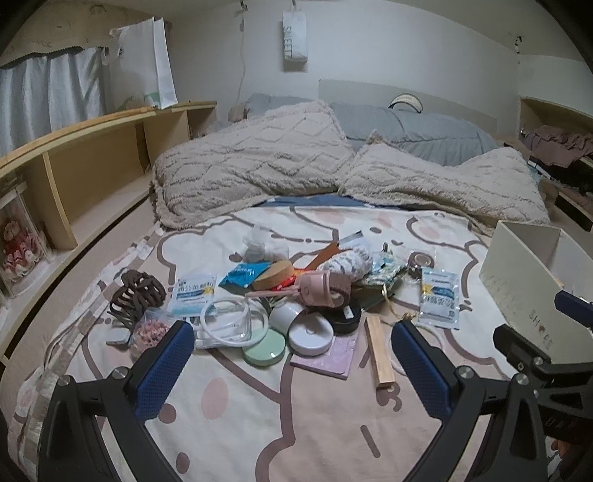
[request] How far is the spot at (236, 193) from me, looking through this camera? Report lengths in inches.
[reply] 21.6
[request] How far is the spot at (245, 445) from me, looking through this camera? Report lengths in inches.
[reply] 5.8
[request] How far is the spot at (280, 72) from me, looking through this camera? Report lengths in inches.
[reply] 39.1
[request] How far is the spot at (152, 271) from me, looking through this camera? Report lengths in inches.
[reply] 13.5
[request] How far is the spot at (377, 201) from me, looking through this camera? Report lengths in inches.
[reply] 22.0
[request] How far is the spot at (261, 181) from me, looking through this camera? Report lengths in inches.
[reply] 23.2
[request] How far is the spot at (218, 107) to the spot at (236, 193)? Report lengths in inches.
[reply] 35.2
